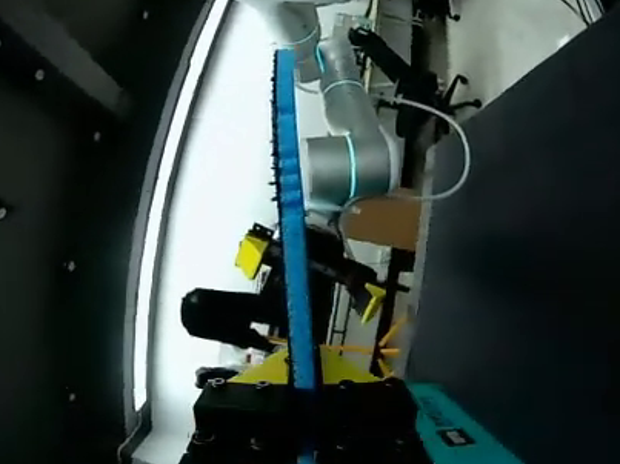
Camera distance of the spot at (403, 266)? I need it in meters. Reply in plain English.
The depth is 3.24 metres.
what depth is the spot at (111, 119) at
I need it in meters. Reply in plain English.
About 2.61 metres from the camera.
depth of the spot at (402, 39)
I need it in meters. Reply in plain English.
It's roughly 3.44 metres from the lens.
